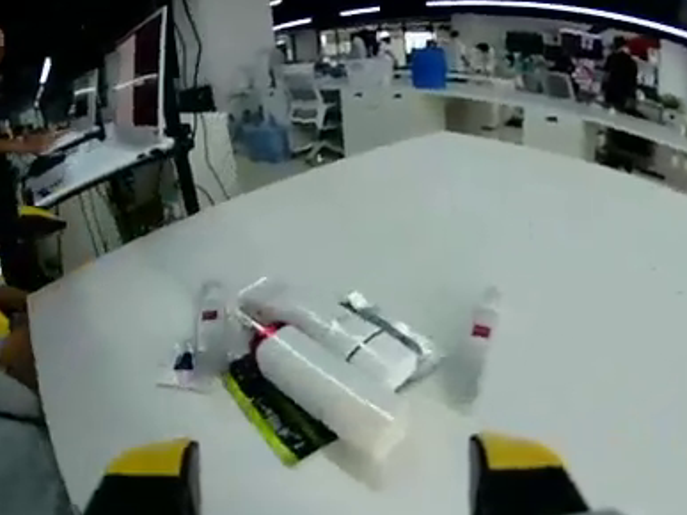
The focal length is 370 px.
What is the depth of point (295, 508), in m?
0.196
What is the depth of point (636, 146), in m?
2.128
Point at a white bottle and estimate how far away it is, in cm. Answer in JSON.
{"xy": [485, 316], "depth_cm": 29.4}
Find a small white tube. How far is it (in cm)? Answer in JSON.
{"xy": [339, 393], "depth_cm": 23.4}
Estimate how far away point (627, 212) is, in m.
0.525
